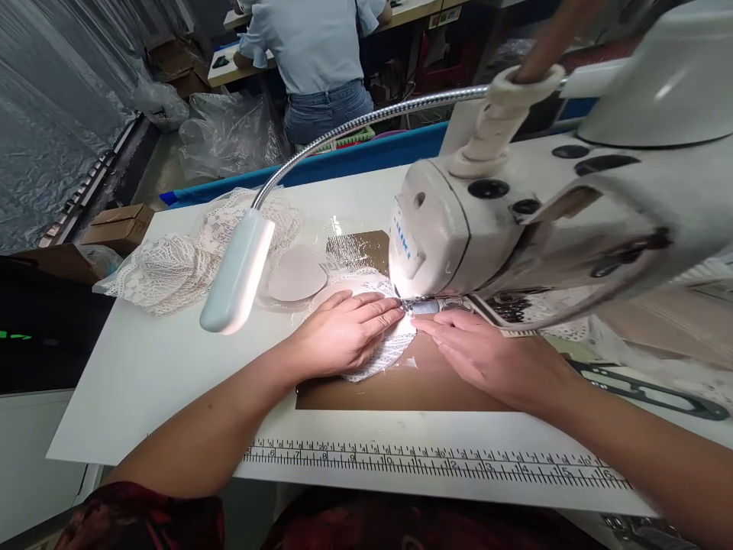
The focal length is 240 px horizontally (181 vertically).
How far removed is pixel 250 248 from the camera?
0.11m

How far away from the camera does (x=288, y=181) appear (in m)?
0.42

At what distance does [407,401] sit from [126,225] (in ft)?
6.02

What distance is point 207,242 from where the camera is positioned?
30.3 cm

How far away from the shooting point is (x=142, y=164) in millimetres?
1648

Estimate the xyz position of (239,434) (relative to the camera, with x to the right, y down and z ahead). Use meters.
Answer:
(-0.113, 0.193, 0.192)

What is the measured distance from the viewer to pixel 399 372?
0.27 m

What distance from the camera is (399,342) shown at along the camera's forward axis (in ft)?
0.93

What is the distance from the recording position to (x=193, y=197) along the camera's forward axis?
0.47m

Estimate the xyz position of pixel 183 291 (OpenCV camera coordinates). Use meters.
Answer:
(-0.266, 0.031, 0.290)

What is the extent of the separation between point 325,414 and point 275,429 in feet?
0.19

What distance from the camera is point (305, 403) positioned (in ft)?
0.80

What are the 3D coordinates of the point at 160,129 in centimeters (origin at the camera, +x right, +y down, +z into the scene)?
(-199.0, -193.0, 187.0)

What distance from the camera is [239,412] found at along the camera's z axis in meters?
0.19

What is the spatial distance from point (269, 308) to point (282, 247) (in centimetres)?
12.4
